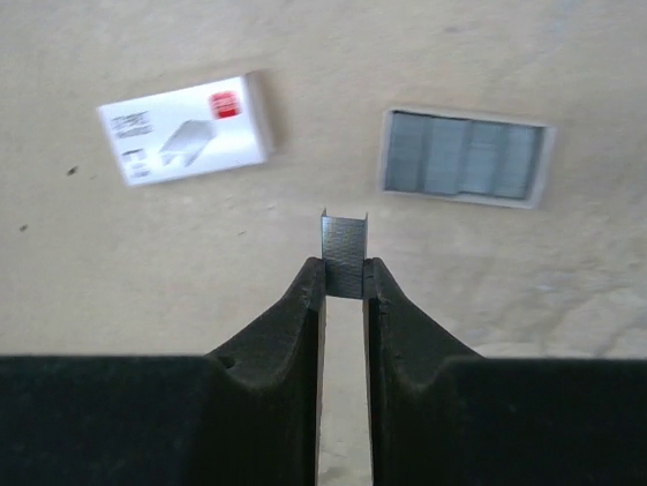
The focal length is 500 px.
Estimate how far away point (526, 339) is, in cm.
21.1
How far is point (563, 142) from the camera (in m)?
0.18
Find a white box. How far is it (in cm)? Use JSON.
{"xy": [193, 131], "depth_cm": 17.2}
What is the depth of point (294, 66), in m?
0.18
